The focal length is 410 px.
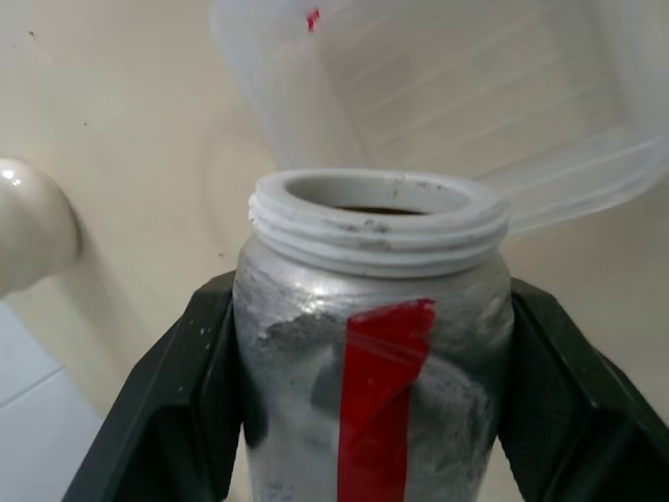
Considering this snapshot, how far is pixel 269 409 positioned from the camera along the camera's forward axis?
68 mm

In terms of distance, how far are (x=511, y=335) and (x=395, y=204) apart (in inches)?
1.21

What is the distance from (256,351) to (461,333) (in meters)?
0.03

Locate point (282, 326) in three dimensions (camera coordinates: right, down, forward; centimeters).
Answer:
(-0.8, 1.1, 6.2)

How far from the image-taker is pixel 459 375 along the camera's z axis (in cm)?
6.2

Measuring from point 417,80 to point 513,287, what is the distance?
0.361 ft

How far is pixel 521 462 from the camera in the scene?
70 mm

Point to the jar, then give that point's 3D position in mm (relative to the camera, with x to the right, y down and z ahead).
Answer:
(370, 367), at (5, 16, 59)

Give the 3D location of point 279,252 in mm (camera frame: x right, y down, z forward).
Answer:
(-8, 0, 63)

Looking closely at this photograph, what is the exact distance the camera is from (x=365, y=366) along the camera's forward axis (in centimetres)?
5.9

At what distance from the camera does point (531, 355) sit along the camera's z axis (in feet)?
0.22

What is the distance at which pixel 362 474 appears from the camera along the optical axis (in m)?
0.06

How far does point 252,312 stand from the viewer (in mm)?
65

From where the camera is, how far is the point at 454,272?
60 millimetres

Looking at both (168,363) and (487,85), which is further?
(487,85)

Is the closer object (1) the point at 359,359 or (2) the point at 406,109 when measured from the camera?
(1) the point at 359,359

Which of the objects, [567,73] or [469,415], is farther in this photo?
[567,73]

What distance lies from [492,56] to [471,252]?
111 millimetres
